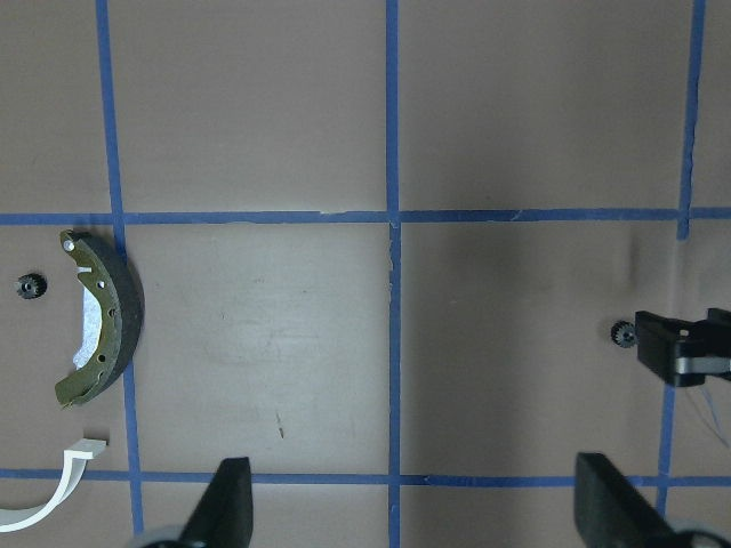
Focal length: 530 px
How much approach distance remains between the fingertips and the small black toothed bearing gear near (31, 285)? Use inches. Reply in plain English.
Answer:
The remaining forward travel before the fingers are even with the small black toothed bearing gear near (31, 285) is 11.9 in.
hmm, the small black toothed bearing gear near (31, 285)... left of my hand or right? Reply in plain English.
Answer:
To reach the small black toothed bearing gear near (31, 285), the hand has to go left.
